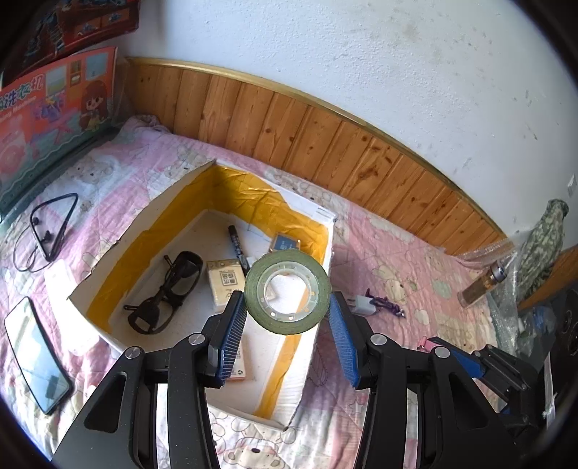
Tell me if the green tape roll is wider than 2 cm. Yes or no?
Yes.

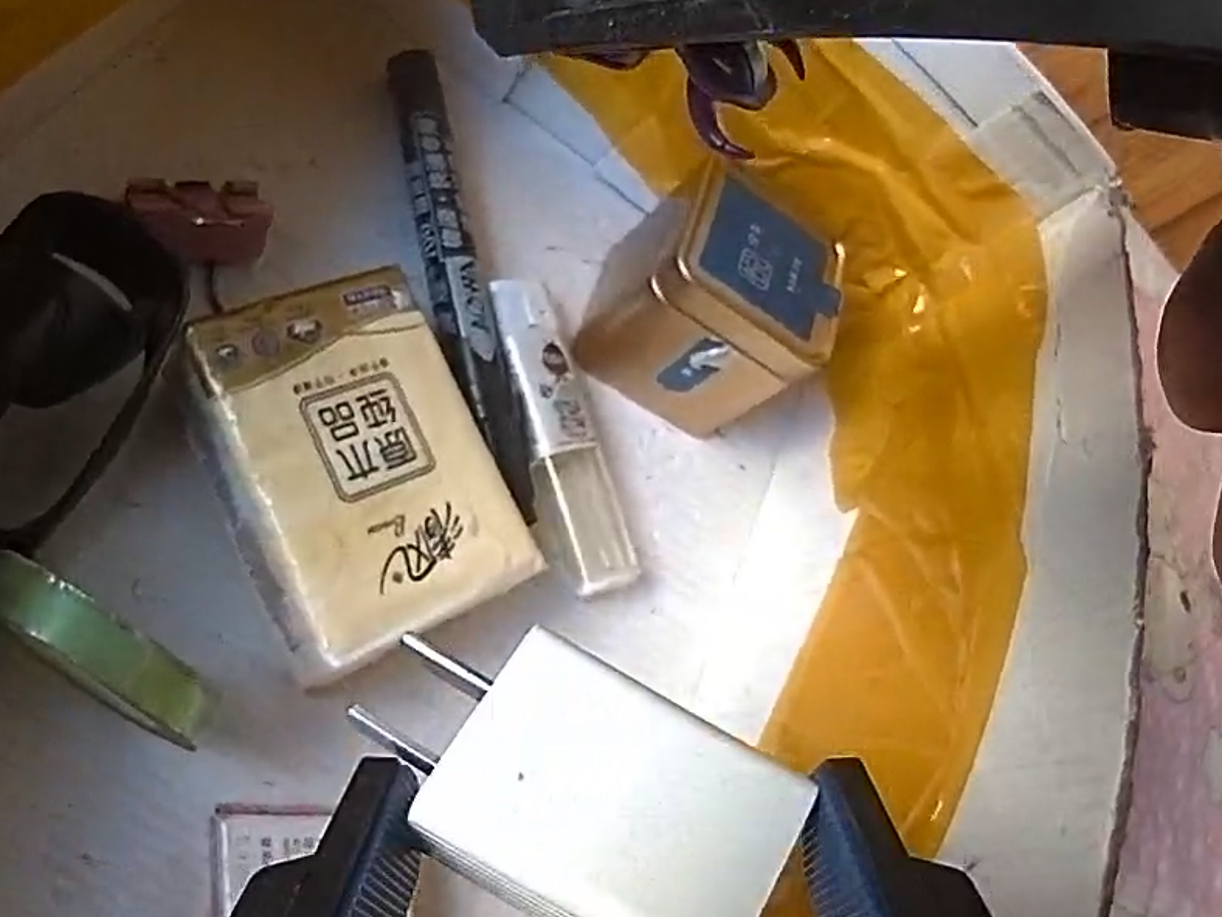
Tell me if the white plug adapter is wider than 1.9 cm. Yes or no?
Yes.

